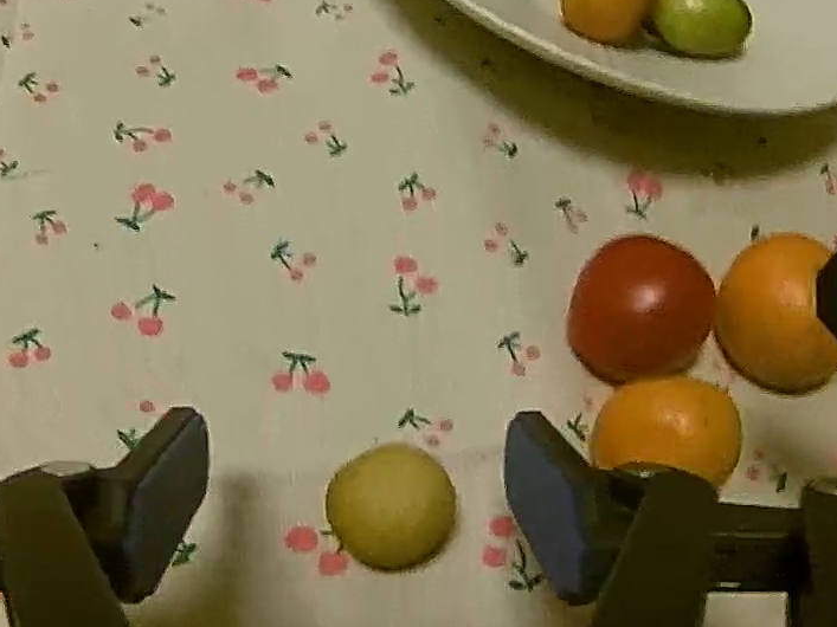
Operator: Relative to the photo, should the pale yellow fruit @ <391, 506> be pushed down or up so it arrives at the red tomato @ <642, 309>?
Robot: up
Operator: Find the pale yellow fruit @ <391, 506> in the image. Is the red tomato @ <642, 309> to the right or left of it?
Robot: right
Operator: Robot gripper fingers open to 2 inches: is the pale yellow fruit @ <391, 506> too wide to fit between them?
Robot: no
